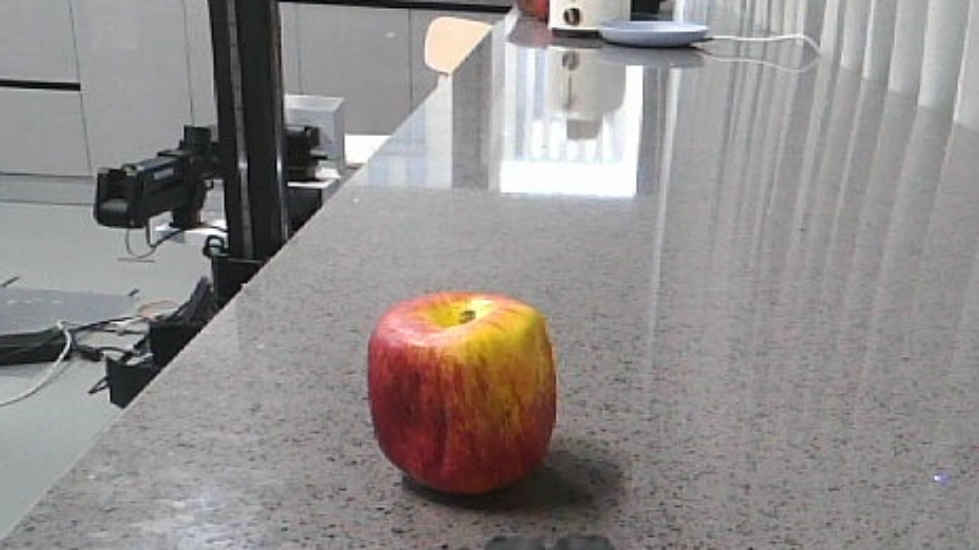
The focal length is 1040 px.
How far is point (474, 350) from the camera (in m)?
0.353
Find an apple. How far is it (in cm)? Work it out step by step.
Position in the image: (459, 362)
Edges: (462, 292), (462, 493)
Apparent size = 493 − 292 = 201 px
Physical size ≈ 7.3 cm
Depth = focal length × physical size ÷ apparent size = 1040 × 7.3 ÷ 201 = 37.8 cm
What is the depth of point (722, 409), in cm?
45.8
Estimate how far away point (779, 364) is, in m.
0.511
